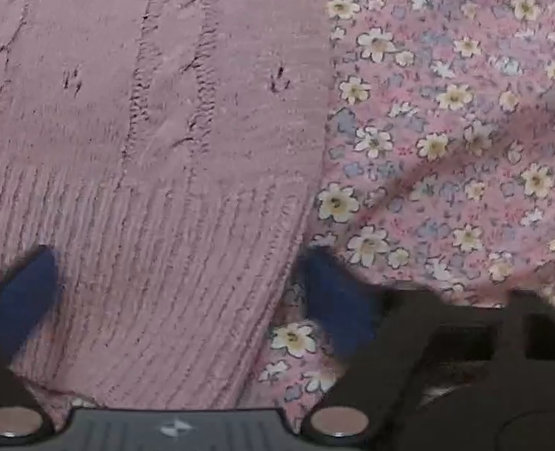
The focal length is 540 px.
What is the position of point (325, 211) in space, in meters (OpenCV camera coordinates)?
(0.014, -0.004, 0.159)

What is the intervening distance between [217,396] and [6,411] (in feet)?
0.293

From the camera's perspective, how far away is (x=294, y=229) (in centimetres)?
15.5

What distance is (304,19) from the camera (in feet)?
0.604

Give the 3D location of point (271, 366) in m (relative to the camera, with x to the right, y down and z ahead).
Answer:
(-0.001, 0.039, 0.149)

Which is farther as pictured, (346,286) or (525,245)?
(525,245)

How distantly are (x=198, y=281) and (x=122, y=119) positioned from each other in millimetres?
64

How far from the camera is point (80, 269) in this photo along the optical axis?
0.517 ft

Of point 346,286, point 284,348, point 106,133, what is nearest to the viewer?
point 346,286

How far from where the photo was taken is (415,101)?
0.556 ft

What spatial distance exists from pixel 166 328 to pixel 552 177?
0.127 m

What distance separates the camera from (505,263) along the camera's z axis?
152 mm

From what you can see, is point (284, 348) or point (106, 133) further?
point (106, 133)

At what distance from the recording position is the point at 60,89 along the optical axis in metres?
0.178

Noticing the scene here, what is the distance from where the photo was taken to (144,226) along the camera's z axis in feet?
0.525

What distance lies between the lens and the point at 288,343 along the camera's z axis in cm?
15.0

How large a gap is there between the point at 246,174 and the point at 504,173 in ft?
0.267

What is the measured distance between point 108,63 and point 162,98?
0.026 meters

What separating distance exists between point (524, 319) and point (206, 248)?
3.74 inches

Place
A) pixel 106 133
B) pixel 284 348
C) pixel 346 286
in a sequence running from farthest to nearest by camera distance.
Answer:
pixel 106 133 > pixel 284 348 > pixel 346 286

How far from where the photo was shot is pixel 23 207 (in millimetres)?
164

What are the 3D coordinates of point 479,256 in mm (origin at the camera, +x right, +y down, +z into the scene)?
(59, 11, 154)

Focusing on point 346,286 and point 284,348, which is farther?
point 284,348
